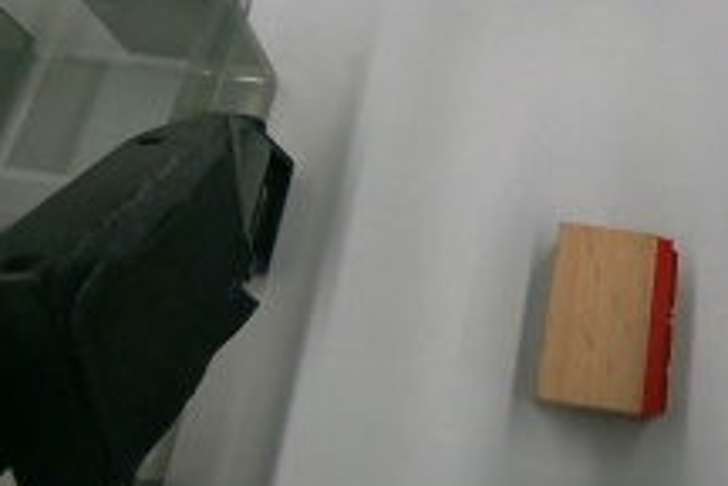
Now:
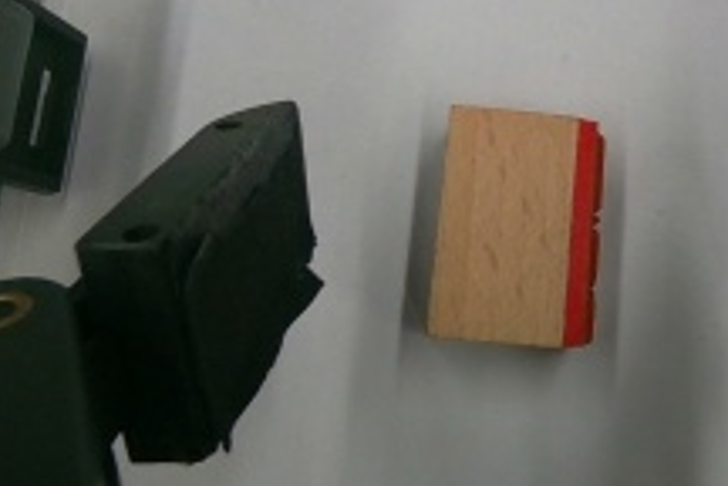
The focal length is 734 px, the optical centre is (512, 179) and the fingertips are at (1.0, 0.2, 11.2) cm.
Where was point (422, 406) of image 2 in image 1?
[527, 463]
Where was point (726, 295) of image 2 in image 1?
out of view
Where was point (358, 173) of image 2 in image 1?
[484, 278]
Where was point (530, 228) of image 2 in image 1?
[618, 318]
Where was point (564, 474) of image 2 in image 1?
out of view
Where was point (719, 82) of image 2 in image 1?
out of view
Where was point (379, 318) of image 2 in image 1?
[495, 389]
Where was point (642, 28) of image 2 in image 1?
[710, 170]
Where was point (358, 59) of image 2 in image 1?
[488, 186]
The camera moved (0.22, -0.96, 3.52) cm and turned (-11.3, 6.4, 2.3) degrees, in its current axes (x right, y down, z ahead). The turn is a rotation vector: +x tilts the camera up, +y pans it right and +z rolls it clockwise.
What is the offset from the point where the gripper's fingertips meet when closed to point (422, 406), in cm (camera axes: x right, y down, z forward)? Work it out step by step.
Match in image 1: (527, 463)
Lens distortion: small
Without the rotation = (527, 463) rotated by (11.3, -6.4, -2.3) degrees = (454, 308)
Disparity in y = 308 - 406 = -98 px
Pixels from centre = 308 - 179 = 129 px
Depth = (focal length · move down - pixels from centre · move ahead) / disparity = (734 · (-0.96) - 129 · 3.52) / (-98) = (-704.64 - 454.08) / (-98) = -1158.72 / (-98) = 11.8 cm
Right of the camera = (x - centre x) · depth / focal length = (422 - 512) · 11.8 / 734 = -1.4 cm
Down from the camera = (y - centre y) · depth / focal length = (406 - 179) · 11.8 / 734 = 3.6 cm
Offset = (right, down, depth) - fingertips = (-1.4, 3.6, 11.8) - (1.0, 0.2, 11.2) = (-2.4, 3.4, 0.6) cm
Between the fingers? no
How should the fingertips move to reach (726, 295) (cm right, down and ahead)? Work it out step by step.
Match in image 1: out of view, so can't triangulate
Estimated depth ≈ 12.6 cm
Right of the camera = (x - centre x) · depth / focal length = (726 - 512) · 12.6 / 734 = 3.7 cm
Down from the camera = (y - centre y) · depth / focal length = (295 - 179) · 12.6 / 734 = 2.0 cm
Offset = (right, down, depth) - fingertips = (3.7, 2.0, 12.6) - (1.0, 0.2, 11.2) = (2.7, 1.8, 1.4) cm
Between the fingers? no
